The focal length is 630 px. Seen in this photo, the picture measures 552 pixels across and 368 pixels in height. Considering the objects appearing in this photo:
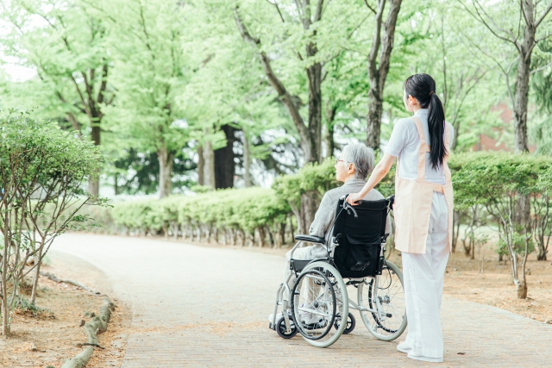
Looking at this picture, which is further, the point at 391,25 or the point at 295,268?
the point at 391,25

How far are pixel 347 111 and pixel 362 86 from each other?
1.94m

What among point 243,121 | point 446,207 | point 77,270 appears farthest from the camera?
point 243,121

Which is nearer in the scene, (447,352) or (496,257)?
(447,352)

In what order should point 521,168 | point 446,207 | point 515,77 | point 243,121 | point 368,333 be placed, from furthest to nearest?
point 243,121 → point 515,77 → point 521,168 → point 368,333 → point 446,207

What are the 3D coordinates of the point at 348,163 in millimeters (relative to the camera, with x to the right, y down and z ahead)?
(560, -161, 4910)

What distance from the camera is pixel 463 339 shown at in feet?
16.5

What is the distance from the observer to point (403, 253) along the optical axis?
14.5ft

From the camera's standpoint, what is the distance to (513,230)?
8.20m

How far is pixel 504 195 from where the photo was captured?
830 centimetres

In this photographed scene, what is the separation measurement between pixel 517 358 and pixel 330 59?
11562 millimetres

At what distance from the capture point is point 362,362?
4.27 meters

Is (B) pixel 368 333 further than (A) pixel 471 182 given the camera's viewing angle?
No

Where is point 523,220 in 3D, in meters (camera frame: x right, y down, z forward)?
(4.03, 0.59, 10.28)

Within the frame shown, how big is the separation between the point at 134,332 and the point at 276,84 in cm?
1072

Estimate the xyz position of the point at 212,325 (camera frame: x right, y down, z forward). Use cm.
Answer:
(-58, 130, 579)

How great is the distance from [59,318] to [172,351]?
1822 mm

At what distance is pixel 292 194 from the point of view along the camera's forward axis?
12.9 meters

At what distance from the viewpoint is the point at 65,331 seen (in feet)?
17.4

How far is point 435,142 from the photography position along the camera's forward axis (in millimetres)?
4336

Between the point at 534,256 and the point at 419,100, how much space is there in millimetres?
9149

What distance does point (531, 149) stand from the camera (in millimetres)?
33875

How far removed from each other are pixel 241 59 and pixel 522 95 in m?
6.83
